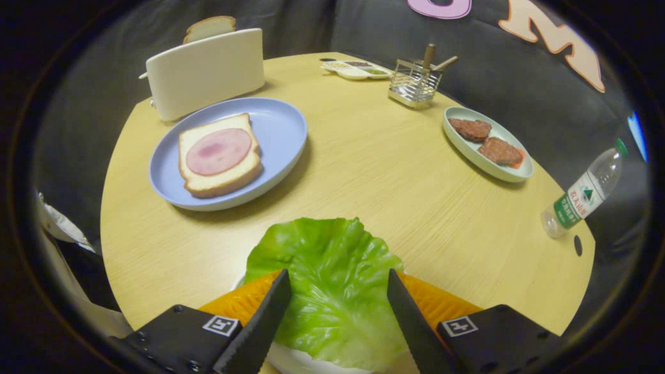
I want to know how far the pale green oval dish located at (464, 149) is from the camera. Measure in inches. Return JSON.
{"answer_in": 10.3}
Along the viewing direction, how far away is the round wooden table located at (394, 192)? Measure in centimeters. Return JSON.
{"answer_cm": 23.0}
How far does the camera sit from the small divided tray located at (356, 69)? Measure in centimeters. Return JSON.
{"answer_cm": 46.5}
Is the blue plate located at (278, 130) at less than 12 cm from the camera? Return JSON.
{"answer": false}
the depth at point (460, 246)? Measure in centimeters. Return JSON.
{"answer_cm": 18.8}
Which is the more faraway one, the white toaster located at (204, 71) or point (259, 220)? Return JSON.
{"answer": "white toaster located at (204, 71)"}
